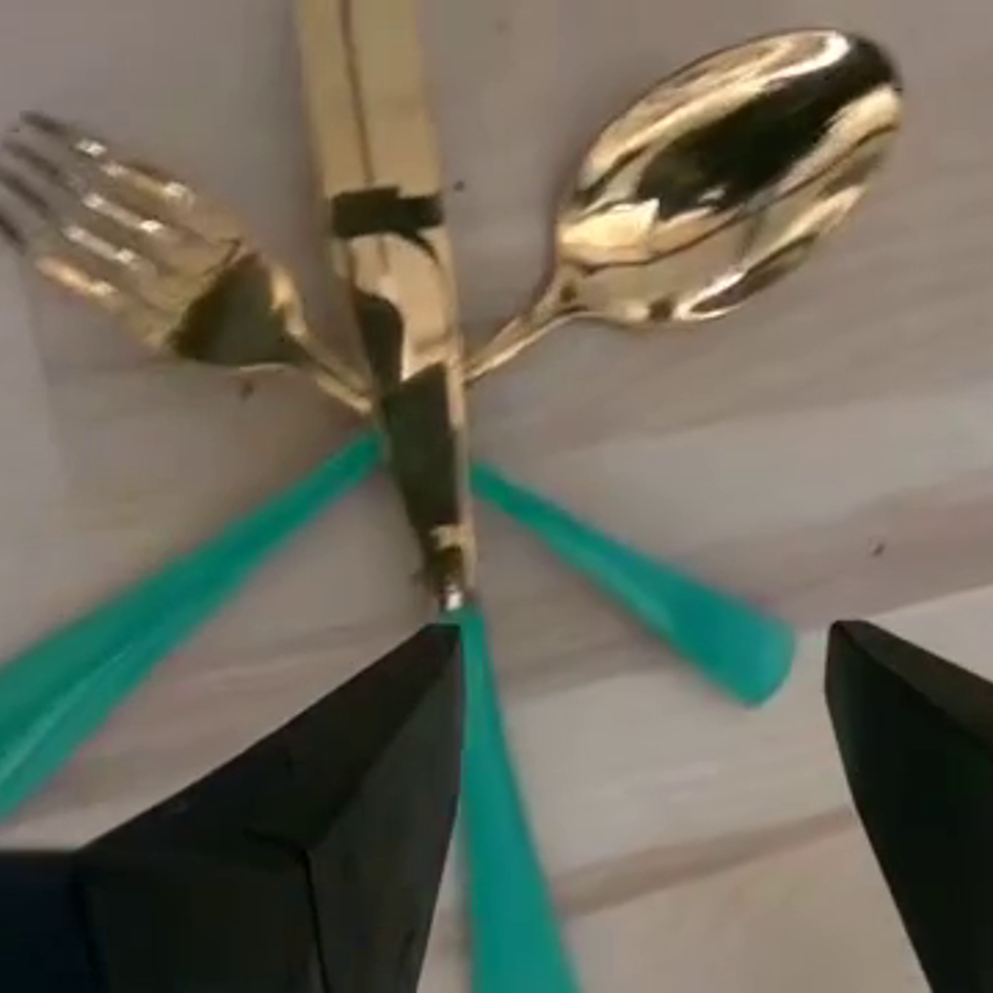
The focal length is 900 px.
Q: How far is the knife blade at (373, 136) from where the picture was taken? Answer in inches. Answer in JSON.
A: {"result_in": 5.7}
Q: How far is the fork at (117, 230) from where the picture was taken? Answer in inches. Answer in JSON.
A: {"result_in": 5.6}
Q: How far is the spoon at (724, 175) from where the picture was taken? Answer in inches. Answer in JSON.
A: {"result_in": 6.0}
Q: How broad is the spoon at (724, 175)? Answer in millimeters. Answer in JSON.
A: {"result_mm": 39}
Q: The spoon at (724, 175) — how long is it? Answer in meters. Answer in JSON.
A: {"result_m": 0.090}
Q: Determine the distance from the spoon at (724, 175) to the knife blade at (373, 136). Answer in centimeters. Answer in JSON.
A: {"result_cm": 5.9}
